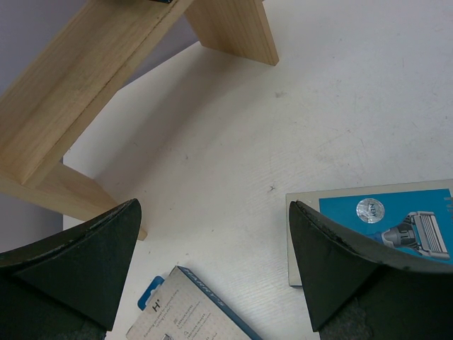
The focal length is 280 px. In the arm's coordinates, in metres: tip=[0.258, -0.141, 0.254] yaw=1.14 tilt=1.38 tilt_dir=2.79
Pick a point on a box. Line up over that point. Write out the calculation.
Box: pixel (185, 311)
Where the gripper would land: (294, 271)
Error right in the image ≈ -0.132 m
Error up in the image ≈ -0.048 m
Image right, in the arm's axes = (cos(yaw), sin(yaw)) = (cos(1.14), sin(1.14)) = (0.418, 0.909)
Image up, in the arm's axes = (-sin(yaw), cos(yaw)) = (-0.909, 0.418)
Move = error right × image right + error up × image up = -0.132 × (0.418, 0.909) + (-0.048) × (-0.909, 0.418) = (-0.012, -0.140) m
Goal = tip + move = (0.258, -0.141) + (-0.012, -0.140) = (0.246, -0.281) m
Distance to move = √((-0.012)² + (-0.140)²) = 0.141 m
Already lined up (within 0.02 m)? 0.141 ≥ 0.02, so no
